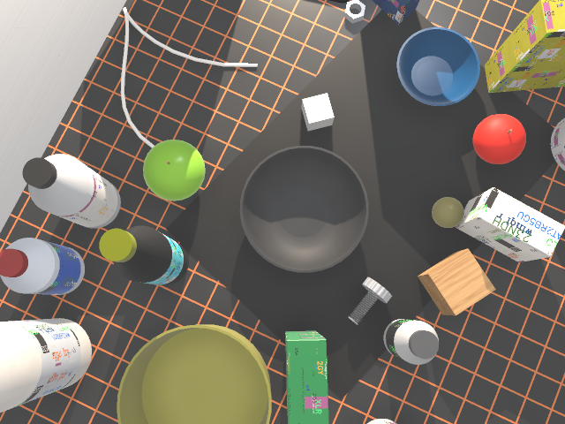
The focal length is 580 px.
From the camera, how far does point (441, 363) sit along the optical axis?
738 millimetres

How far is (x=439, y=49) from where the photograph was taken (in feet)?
2.598

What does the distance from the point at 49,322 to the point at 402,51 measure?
552 millimetres

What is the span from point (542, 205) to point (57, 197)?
1.975ft

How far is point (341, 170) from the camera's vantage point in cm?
74.6

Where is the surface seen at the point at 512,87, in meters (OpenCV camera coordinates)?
(0.308, -0.166, 0.780)

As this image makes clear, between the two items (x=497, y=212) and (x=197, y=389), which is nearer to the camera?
(x=497, y=212)

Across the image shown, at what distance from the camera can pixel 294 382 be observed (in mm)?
556

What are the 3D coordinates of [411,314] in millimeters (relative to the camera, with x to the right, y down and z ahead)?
(166, 131, 746)

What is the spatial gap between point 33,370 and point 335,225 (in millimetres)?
390

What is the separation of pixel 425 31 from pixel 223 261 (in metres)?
0.404

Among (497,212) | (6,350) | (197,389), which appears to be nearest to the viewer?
(6,350)

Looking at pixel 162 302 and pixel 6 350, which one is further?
pixel 162 302

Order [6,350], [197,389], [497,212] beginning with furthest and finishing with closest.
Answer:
[197,389] > [497,212] > [6,350]

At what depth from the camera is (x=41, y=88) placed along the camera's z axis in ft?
3.874

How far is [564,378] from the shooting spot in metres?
0.735

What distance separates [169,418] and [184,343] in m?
0.093

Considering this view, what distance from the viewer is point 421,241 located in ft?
2.497

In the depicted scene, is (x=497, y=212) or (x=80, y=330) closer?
(x=497, y=212)

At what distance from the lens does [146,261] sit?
58.6cm

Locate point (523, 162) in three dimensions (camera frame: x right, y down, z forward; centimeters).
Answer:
(32.3, -6.5, 77.8)

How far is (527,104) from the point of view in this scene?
79.2cm

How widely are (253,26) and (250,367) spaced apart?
460 mm
